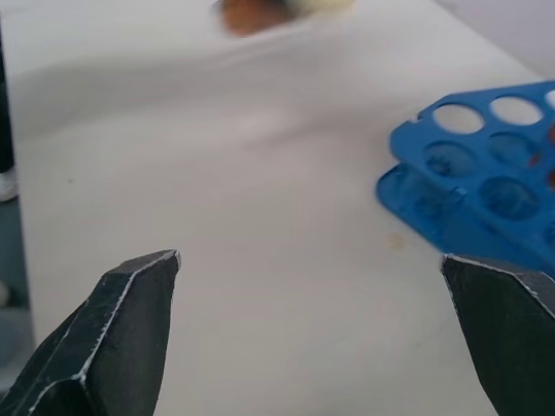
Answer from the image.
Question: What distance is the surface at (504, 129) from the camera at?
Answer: around 0.229 meters

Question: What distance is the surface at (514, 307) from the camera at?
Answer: around 0.072 meters

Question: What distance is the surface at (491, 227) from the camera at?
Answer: around 0.193 meters

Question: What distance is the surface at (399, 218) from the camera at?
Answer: around 0.253 meters

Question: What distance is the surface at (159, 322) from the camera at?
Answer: around 0.083 meters

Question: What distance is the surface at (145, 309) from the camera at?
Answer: around 0.076 meters

